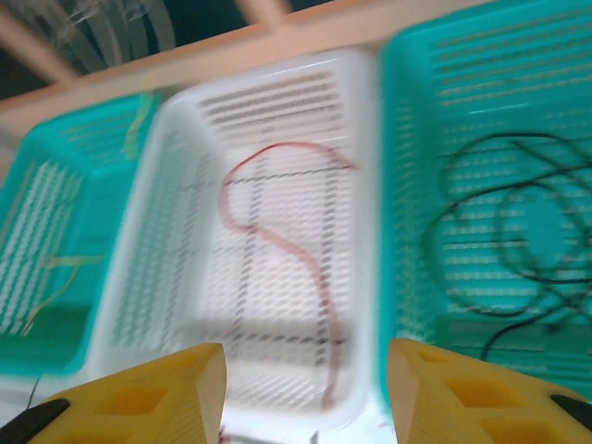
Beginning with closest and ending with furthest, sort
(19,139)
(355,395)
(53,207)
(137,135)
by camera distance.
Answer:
(355,395), (137,135), (53,207), (19,139)

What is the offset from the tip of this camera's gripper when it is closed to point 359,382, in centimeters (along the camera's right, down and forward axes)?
(4.0, 6.9, 14.7)

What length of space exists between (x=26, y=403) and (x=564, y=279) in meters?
0.641

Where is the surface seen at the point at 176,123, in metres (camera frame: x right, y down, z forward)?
(-0.148, -0.127, 0.451)

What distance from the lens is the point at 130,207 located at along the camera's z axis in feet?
1.304

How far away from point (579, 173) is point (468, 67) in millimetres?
146

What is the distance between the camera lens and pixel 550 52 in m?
0.342

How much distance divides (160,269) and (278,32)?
31.3 cm

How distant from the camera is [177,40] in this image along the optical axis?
1.529 ft

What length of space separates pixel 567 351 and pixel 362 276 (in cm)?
17.8

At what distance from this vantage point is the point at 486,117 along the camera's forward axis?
0.392m

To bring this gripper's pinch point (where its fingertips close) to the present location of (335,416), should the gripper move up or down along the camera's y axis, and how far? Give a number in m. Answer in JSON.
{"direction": "down", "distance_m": 0.091}

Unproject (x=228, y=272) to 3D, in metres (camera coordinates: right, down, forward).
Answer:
(-0.080, 0.056, 0.438)

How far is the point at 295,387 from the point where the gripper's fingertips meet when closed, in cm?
25.3

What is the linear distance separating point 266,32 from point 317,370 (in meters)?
0.390

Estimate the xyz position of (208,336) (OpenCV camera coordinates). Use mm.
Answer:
(-98, 125, 412)

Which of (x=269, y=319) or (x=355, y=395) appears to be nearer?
(x=355, y=395)

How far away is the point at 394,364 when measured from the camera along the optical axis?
0.086 metres

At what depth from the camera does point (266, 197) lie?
18.14 inches

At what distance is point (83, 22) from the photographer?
45.6 cm

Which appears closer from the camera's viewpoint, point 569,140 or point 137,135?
point 569,140

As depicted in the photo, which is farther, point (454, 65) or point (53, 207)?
point (53, 207)

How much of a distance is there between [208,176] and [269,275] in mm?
166

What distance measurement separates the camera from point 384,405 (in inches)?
9.10

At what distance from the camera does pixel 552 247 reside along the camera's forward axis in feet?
1.044

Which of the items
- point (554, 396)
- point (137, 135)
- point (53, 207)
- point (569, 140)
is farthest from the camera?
point (53, 207)

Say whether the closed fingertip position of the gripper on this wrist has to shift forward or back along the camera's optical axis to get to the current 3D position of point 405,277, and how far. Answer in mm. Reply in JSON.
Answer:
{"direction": "forward", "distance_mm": 190}
